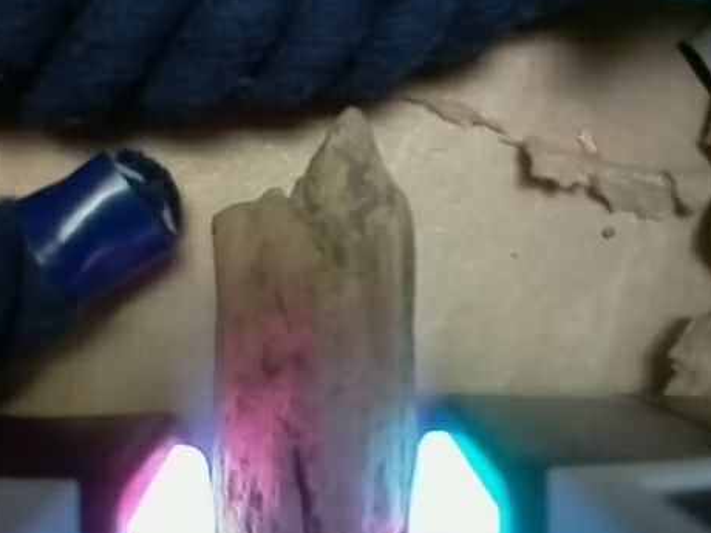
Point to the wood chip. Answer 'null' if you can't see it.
(316, 354)
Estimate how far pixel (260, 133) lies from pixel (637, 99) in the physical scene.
4.9 cm
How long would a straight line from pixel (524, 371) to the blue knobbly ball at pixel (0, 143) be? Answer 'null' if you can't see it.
null
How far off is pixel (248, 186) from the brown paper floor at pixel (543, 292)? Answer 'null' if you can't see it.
3.9 cm
